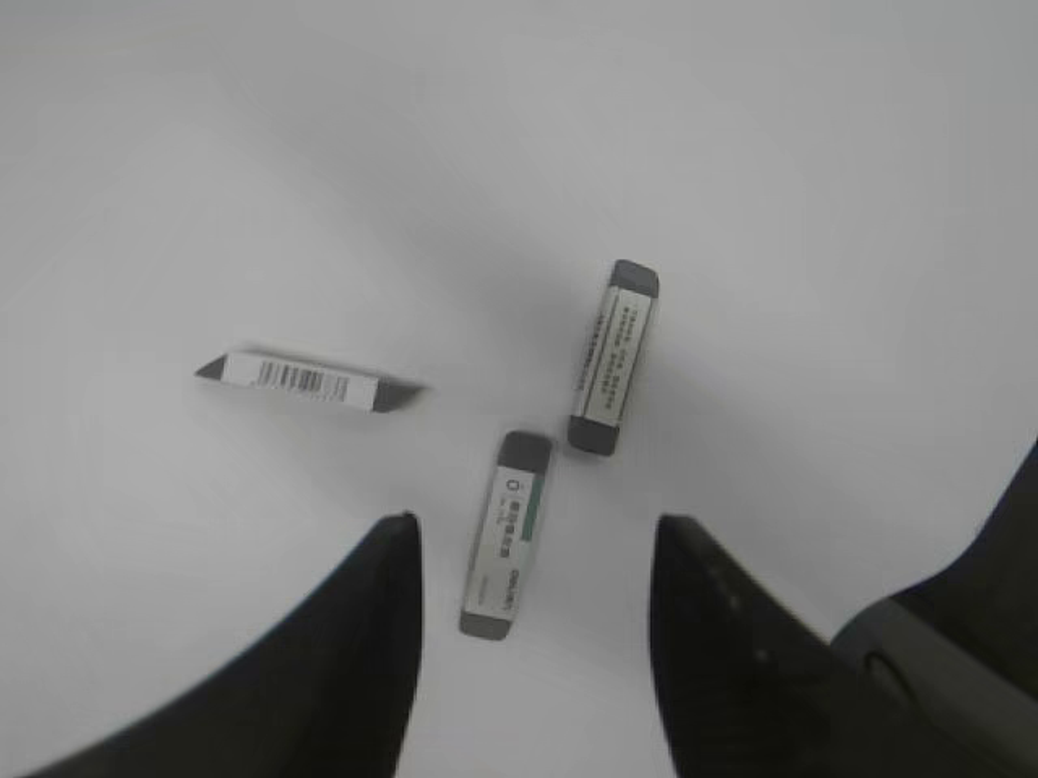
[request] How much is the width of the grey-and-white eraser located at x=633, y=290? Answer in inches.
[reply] 0.6 in
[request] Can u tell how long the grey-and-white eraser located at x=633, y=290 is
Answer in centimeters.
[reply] 6.5 cm
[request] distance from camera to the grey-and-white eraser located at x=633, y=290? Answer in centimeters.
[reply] 26.4 cm
